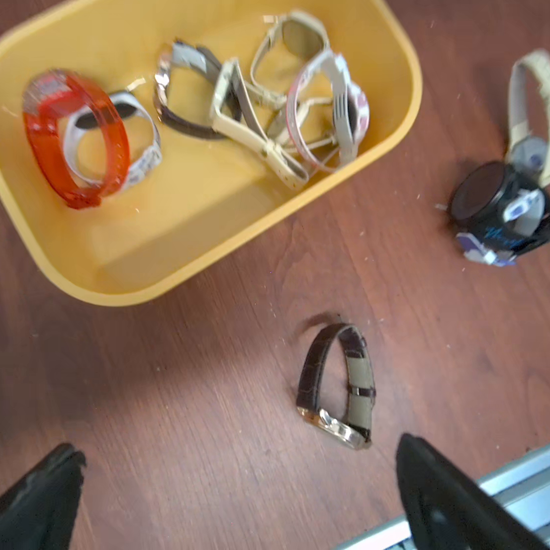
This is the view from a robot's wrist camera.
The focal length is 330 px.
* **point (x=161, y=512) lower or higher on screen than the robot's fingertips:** lower
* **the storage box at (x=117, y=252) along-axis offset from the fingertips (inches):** 6.0
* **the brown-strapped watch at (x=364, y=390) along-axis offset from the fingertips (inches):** 3.9
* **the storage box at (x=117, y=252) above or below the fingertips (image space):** above
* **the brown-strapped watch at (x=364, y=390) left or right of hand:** right
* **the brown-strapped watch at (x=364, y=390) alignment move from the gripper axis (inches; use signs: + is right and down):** (3.2, 3.5)
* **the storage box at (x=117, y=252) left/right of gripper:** left
